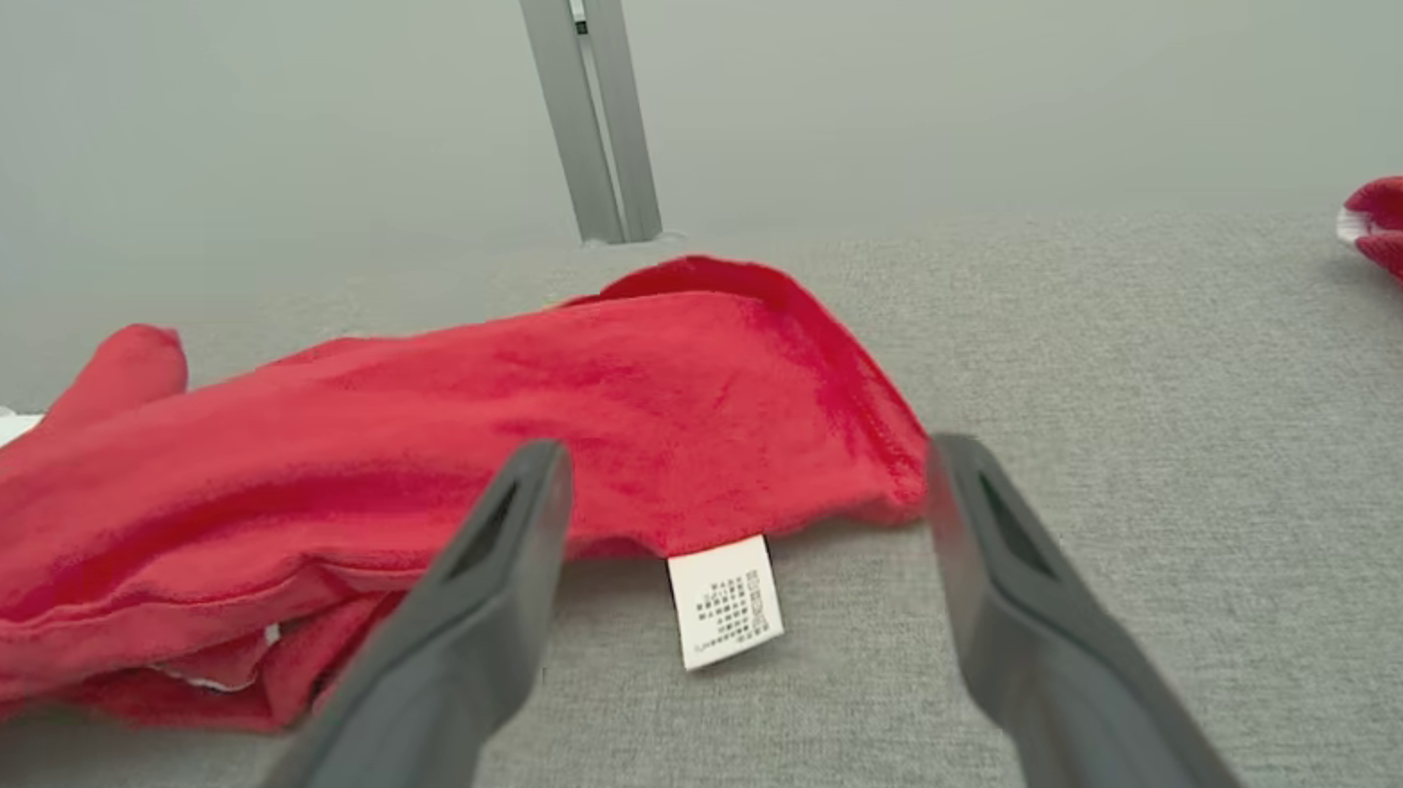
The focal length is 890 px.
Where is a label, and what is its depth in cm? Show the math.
Position in the image: (726, 595)
Edges: (713, 550), (735, 654)
Span in the image = √((735 − 713)² + (654 − 550)²) = 106 px
Actual span ≈ 2.8 cm
Depth = focal length × actual span / span in the image = 890 × 2.8 / 106 = 23.5 cm
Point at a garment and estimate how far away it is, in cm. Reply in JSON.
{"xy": [151, 571], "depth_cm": 20.6}
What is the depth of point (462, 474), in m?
0.223
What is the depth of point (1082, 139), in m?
0.716
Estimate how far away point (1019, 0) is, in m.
0.663
